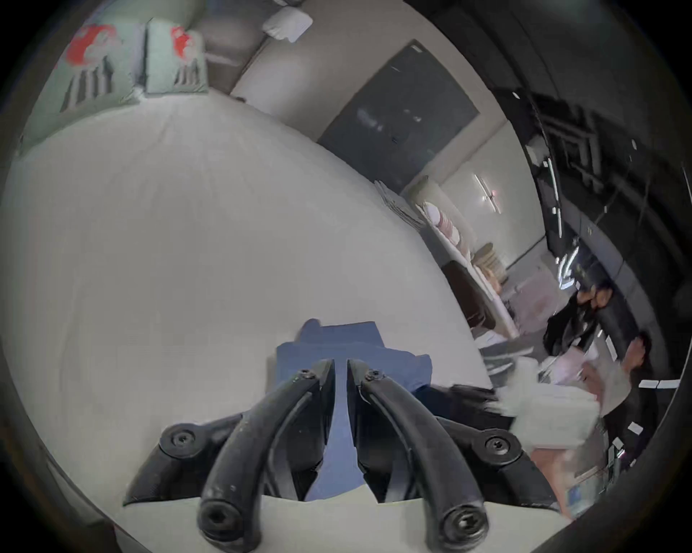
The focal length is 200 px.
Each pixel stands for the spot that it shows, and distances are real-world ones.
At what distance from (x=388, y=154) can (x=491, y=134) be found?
1845 millimetres

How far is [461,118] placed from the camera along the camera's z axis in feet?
6.849

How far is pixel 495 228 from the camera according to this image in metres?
3.540

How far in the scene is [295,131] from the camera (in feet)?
3.046

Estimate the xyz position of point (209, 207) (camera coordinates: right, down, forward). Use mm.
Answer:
(-198, -100, 244)

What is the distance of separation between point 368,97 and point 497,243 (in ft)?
13.184

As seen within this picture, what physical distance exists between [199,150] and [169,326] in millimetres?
377

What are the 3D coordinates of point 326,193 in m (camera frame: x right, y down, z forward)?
(-0.058, -0.240, 0.565)

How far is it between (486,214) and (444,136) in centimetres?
183.8

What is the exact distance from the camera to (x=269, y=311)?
219mm

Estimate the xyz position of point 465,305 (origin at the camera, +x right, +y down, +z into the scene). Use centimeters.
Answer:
(105.9, 25.9, 162.4)

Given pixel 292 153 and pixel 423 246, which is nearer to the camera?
pixel 292 153

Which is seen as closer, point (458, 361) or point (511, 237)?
point (458, 361)

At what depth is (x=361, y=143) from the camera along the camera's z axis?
2.385 metres

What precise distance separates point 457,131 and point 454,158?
0.435 meters

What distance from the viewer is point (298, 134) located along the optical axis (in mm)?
930

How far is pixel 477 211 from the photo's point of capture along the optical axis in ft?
10.660

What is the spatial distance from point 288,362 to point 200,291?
0.383 feet

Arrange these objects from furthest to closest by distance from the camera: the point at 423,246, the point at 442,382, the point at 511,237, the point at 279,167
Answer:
1. the point at 511,237
2. the point at 423,246
3. the point at 279,167
4. the point at 442,382

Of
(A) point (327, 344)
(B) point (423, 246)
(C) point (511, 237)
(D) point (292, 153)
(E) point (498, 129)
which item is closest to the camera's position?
(A) point (327, 344)

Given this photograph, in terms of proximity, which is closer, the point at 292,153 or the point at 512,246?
the point at 292,153

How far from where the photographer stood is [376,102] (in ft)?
6.498

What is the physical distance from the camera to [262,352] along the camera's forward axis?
0.606ft
